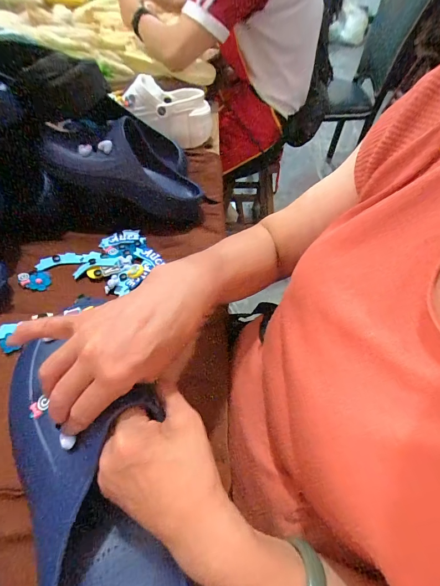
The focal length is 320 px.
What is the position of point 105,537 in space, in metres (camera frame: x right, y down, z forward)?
(-0.090, 0.191, 0.250)

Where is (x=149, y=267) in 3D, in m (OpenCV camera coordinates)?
(-0.099, -0.037, 0.453)

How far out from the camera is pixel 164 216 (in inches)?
19.49

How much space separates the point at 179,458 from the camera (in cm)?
21.1

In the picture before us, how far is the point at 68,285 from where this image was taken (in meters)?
0.437

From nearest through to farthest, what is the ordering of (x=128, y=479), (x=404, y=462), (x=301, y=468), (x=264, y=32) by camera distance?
(x=404, y=462) → (x=128, y=479) → (x=301, y=468) → (x=264, y=32)

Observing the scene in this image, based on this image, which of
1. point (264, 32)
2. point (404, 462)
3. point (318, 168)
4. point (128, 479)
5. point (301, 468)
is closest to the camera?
point (404, 462)

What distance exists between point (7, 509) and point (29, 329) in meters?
0.173

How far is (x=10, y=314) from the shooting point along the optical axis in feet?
1.329

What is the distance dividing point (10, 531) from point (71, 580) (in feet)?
0.261

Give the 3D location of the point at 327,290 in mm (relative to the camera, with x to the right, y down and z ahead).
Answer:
(87, -2, 260)

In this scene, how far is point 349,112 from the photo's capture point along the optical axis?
1586mm

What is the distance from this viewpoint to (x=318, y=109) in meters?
0.994

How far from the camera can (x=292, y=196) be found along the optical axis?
1.819 m

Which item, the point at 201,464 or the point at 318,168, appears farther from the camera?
the point at 318,168

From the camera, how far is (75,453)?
236mm

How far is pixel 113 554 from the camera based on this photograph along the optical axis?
24.4 centimetres

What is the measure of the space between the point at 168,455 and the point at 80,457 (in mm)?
74

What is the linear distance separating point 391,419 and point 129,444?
0.162 meters

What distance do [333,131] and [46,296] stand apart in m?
1.979

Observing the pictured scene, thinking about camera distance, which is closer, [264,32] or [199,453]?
[199,453]

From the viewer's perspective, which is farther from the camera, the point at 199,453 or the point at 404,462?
the point at 199,453

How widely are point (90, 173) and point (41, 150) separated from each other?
0.067 meters
